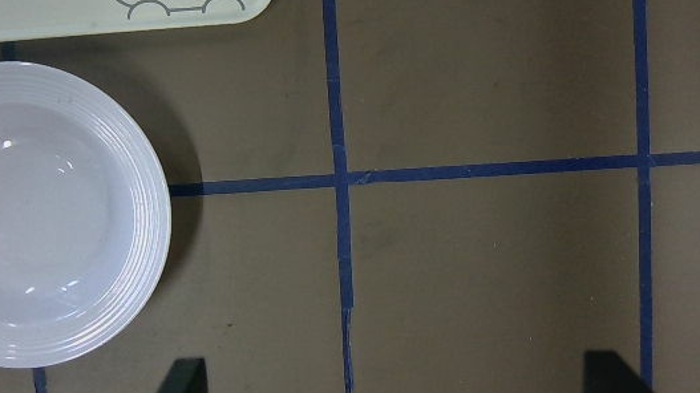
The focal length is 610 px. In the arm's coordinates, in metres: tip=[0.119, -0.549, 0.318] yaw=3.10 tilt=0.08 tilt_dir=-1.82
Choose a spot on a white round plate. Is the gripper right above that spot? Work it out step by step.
White round plate: at (45, 209)
Spot straight below the gripper: (356, 213)
Error right in the image: about -0.239 m
Error up in the image: about 0.009 m
Image right, in the arm's axes = (cos(yaw), sin(yaw)) = (cos(3.10), sin(3.10)) = (-0.999, 0.042)
Image up, in the arm's axes = (-sin(yaw), cos(yaw)) = (-0.042, -0.999)
Move = error right * image right + error up * image up = -0.239 * (-0.999, 0.042) + 0.009 * (-0.042, -0.999) = (0.238, -0.019) m
Target = tip + move = (0.119, -0.549) + (0.238, -0.019) = (0.357, -0.568) m
Distance to move = sqrt(0.238^2 + (-0.019)^2) = 0.239 m
Lined up (within 0.02 m)? 0.239 >= 0.02, so no
